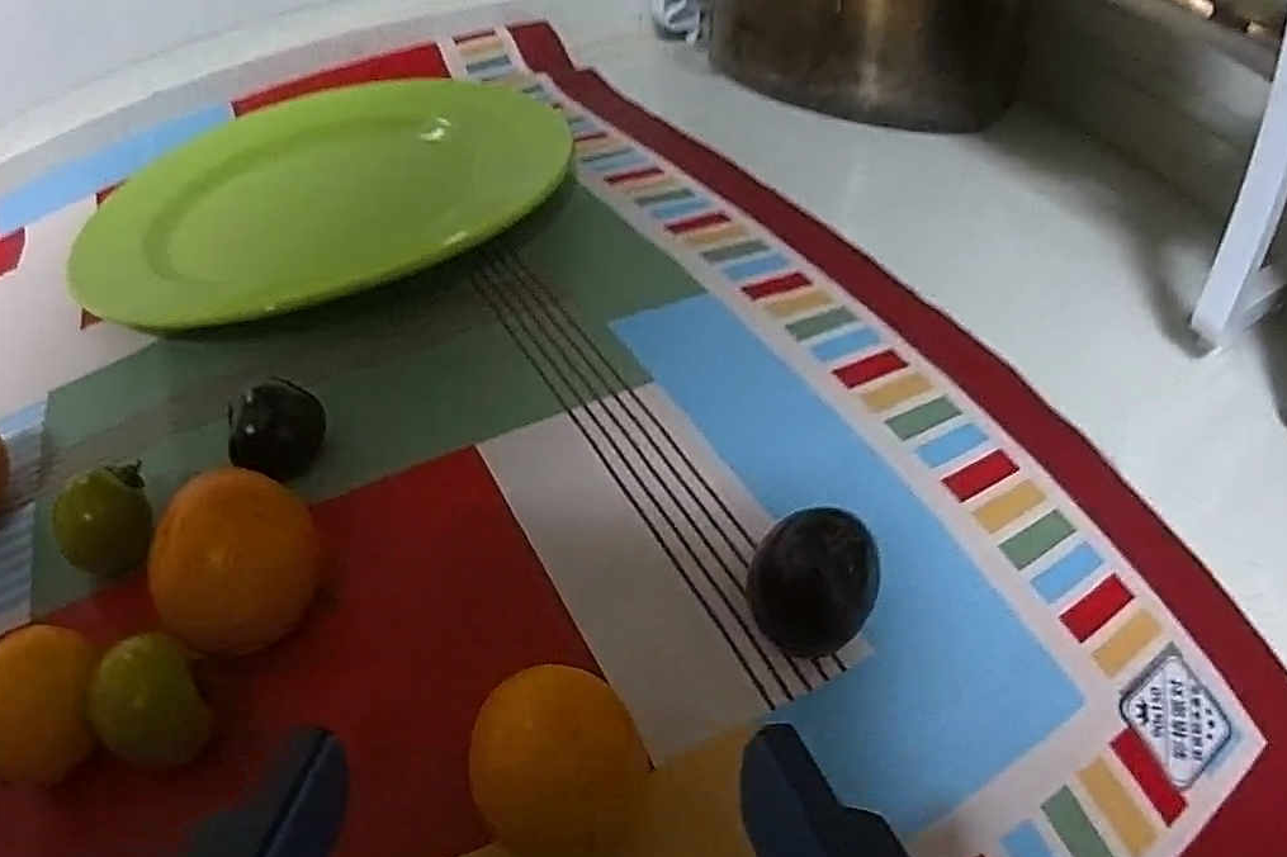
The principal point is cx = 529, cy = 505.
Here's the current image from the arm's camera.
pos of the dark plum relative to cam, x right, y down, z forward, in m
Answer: (0.052, 0.010, 0.145)
